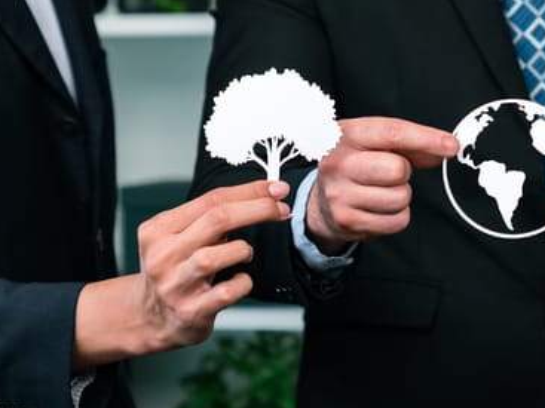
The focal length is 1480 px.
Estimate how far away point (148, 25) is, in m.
2.998
